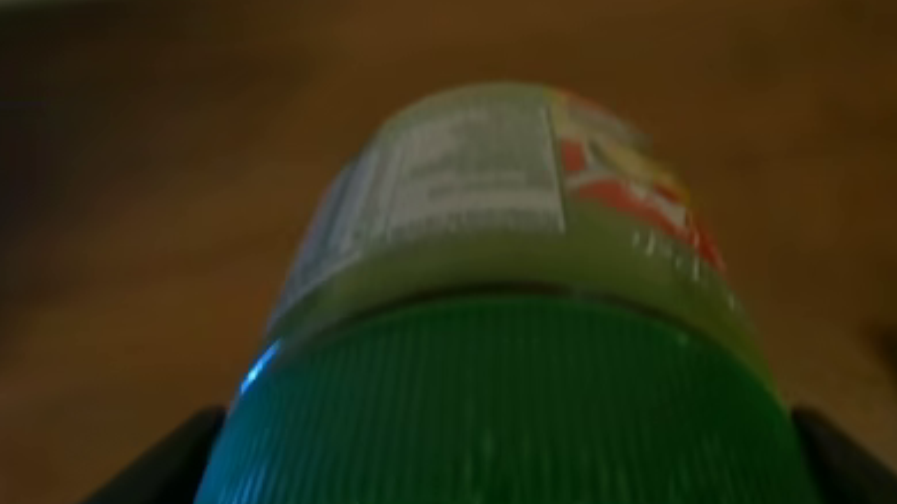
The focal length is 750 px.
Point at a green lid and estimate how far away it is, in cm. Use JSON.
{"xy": [488, 413], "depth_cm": 6.2}
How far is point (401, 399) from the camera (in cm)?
6.4
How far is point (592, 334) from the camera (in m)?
0.07
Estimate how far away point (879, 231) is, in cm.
28.7
